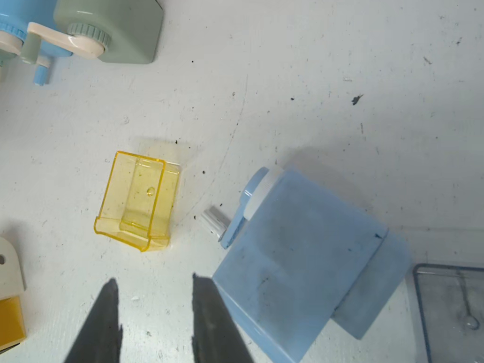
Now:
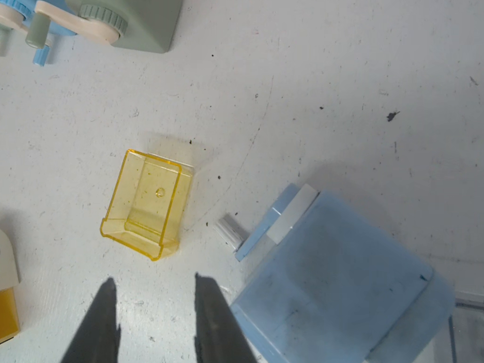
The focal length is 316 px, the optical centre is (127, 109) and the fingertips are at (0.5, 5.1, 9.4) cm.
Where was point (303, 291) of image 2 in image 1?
[272, 260]
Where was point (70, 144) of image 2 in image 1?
[68, 155]
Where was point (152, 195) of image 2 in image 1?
[144, 195]
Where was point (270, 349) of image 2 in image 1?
[245, 318]
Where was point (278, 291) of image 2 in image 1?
[250, 262]
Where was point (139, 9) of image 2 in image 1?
[121, 24]
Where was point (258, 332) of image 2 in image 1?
[233, 303]
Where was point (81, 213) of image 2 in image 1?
[79, 218]
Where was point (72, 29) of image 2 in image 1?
[62, 46]
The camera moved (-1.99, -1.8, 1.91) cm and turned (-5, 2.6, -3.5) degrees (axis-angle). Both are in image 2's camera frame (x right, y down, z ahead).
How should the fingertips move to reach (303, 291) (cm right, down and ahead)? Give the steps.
Same point in image 1: (272, 260)
Lens distortion: small
With the camera's turn undone = (272, 260) rotated by (5, -2.6, 3.5) degrees = (242, 233)
Parallax in x = 242 - 303 = -61 px
Pixels from centre = 242 - 127 = 115 px
Depth = (focal length · move right - pixels from centre · move ahead) / parallax = (316 · (-1.99) - 115 · 1.91) / (-61) = (-628.84 - 219.65) / (-61) = -848.49 / (-61) = 13.9 cm
Right of the camera ≈ 7.7 cm
Down from the camera ≈ 7.5 cm
From the fingertips = (right, down, depth) - fingertips = (7.7, 7.5, 13.9) - (0.5, 5.1, 9.4) = (7.2, 2.4, 4.5) cm
Would closing now pinch that exact spot? no
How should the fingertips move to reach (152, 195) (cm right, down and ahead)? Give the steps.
Same point in image 1: (144, 195)
Lens distortion: small
With the camera's turn undone = (144, 195) rotated by (5, -2.6, 3.5) degrees = (125, 166)
Parallax in y = 166 - 195 = -29 px
Pixels from centre = 166 - 109 = 57 px
Depth = (focal length · move down - pixels from centre · move ahead) / parallax = (316 · (-1.8) - 57 · 1.91) / (-29) = (-568.8 - 108.87) / (-29) = -677.67 / (-29) = 23.4 cm
Right of the camera ≈ 1.8 cm
Down from the camera ≈ 5.9 cm
From the fingertips = (right, down, depth) - fingertips = (1.8, 5.9, 23.4) - (0.5, 5.1, 9.4) = (1.3, 0.8, 14.0) cm
Would closing now pinch that exact spot? no
